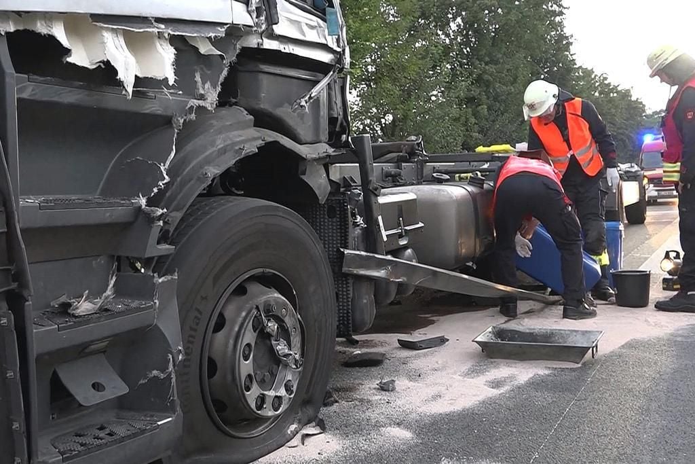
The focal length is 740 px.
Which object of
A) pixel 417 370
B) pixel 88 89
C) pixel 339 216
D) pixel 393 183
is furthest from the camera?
pixel 393 183

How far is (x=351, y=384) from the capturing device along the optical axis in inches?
158

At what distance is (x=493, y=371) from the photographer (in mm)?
4172

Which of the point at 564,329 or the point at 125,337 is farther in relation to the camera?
the point at 564,329

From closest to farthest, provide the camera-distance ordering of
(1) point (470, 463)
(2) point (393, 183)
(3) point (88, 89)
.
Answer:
(3) point (88, 89) < (1) point (470, 463) < (2) point (393, 183)

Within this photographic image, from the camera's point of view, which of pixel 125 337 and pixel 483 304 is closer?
pixel 125 337

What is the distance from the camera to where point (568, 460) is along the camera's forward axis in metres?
2.89

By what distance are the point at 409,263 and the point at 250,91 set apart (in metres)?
1.51

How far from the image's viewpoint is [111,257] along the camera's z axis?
2.19 m

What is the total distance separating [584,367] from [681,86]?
3025mm

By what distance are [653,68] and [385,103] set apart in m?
10.8

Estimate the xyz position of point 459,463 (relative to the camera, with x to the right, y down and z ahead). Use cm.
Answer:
(44, 90, 288)

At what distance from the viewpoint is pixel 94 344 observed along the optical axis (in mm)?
2010

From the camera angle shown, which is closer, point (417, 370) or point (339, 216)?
point (339, 216)

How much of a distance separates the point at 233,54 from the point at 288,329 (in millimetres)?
1060

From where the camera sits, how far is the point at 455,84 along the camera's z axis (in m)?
22.6

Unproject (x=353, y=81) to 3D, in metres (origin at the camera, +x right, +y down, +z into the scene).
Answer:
(0.12, -3.10, 15.19)

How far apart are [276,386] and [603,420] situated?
5.03ft

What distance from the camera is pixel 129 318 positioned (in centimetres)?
208

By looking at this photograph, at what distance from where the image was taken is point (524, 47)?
3150cm

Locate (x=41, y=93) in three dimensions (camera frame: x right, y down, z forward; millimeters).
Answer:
(-803, -364, 1939)

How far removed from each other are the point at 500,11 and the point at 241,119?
96.3 feet

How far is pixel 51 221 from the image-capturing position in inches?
75.1
